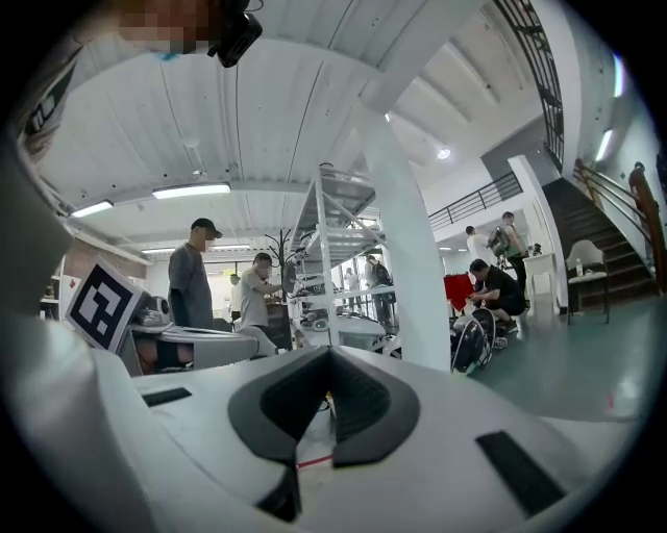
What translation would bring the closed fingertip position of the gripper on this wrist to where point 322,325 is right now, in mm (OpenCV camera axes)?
(-95, 542, 1385)

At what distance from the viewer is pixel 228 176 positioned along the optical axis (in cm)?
175.7

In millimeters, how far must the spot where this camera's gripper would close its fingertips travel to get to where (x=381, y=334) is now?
977

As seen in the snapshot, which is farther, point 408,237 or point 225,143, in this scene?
point 225,143

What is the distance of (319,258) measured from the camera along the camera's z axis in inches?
64.74

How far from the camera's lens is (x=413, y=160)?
4.758 metres

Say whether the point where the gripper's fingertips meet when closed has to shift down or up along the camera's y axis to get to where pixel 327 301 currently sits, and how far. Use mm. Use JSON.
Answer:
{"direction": "down", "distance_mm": 135}

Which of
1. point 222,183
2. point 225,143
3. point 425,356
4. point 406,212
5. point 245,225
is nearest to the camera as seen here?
point 425,356

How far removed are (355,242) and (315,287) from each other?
2.132ft

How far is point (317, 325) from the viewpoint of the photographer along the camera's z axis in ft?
4.936

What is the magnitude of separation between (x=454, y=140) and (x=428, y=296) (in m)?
6.430

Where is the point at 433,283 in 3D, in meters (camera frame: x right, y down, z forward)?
(0.565, 0.104, 0.797)

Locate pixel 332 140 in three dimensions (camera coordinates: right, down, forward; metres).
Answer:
(0.001, -1.448, 1.532)

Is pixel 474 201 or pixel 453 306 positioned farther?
pixel 474 201

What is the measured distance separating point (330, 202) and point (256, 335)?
1.201m

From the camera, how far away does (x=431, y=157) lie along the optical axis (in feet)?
14.874

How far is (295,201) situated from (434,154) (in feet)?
17.811

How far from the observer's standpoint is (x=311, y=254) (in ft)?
4.362

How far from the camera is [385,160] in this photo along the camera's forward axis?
0.943 metres

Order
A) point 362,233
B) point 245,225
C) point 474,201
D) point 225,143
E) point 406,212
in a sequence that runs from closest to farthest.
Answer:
point 406,212 → point 362,233 → point 225,143 → point 245,225 → point 474,201

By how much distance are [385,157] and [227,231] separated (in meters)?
3.613

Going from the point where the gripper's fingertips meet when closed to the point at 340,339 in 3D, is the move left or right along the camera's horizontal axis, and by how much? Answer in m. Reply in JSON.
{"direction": "right", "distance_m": 0.050}

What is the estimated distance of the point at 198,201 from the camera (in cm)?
207.7

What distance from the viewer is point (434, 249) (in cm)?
84.9

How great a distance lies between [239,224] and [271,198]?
3.988 ft

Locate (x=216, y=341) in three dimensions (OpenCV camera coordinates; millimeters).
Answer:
(-108, 71, 117)

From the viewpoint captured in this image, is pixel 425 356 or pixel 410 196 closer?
pixel 425 356
